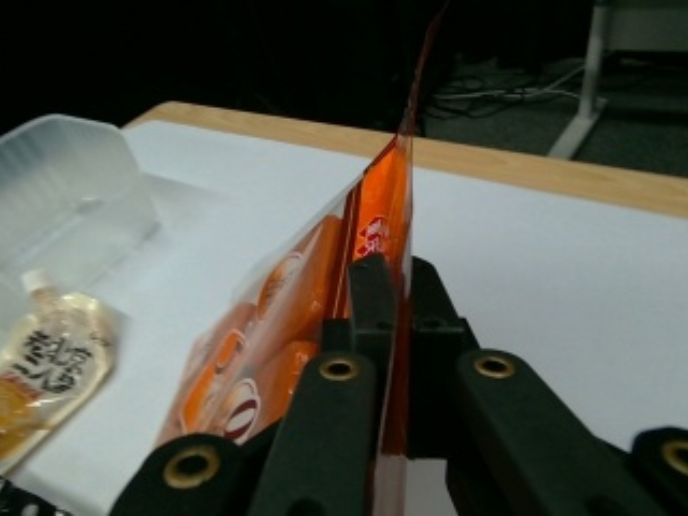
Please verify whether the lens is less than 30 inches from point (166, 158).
Yes
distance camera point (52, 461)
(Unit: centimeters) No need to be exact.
Approximately 28 centimeters
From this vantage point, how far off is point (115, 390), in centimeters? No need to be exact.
Approximately 30 centimeters
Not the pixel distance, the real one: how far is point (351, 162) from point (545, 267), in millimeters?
Approximately 214 millimeters
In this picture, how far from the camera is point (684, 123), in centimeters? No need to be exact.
Approximately 149 centimeters
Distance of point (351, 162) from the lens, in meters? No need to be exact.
Approximately 0.45 meters
